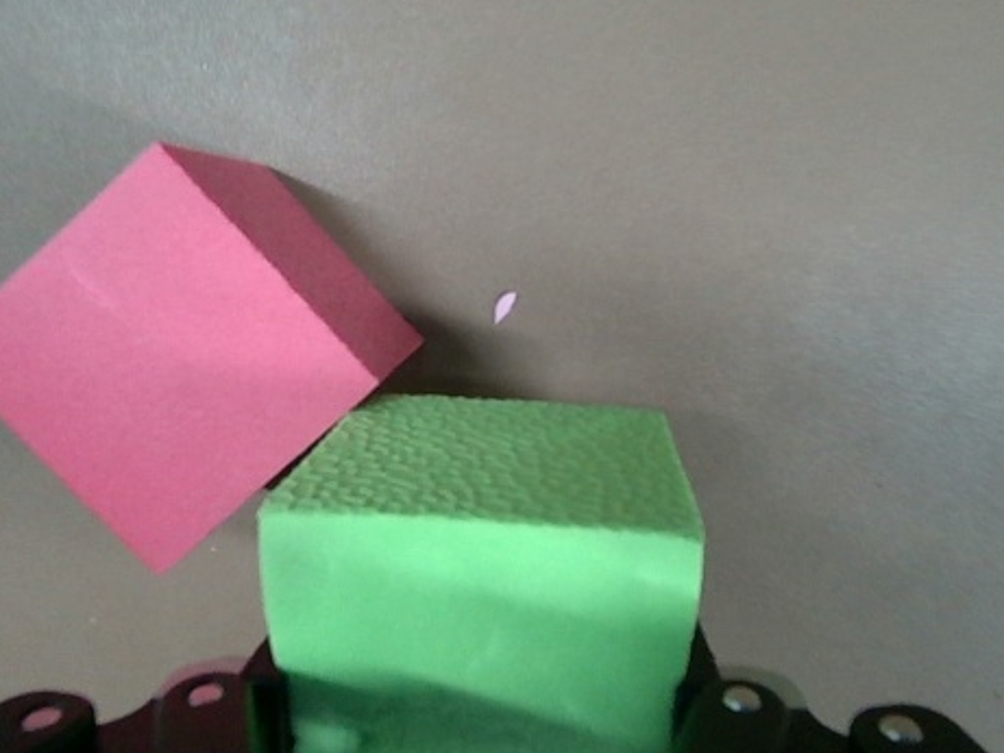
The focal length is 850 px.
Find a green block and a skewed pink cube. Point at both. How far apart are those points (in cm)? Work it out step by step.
Green block: pixel (482, 564), depth ≈ 11.2 cm
Skewed pink cube: pixel (190, 331), depth ≈ 15.5 cm
Gap in the image plane ≈ 6.5 cm
Depth gap = 15.5 - 11.2 = 4.3 cm
Distance = sqrt(gap in the image plane^2 + depth gap^2) = sqrt(6.5^2 + 4.3^2) = 7.8 cm
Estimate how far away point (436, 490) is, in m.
0.12
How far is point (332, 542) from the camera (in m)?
0.11
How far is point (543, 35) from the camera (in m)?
0.21
